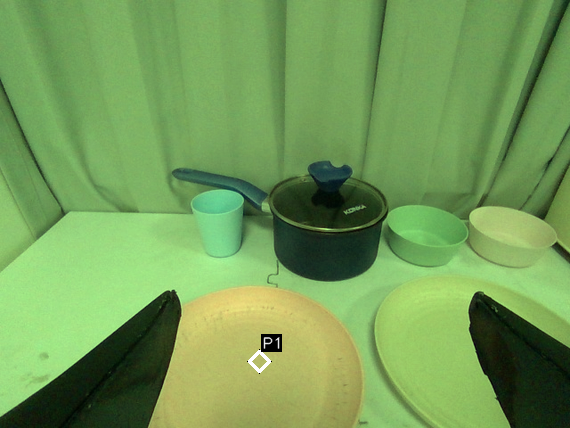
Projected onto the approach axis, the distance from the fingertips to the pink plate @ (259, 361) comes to 17.6 cm.
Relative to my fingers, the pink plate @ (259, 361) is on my left.
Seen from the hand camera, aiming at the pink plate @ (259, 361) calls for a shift down.
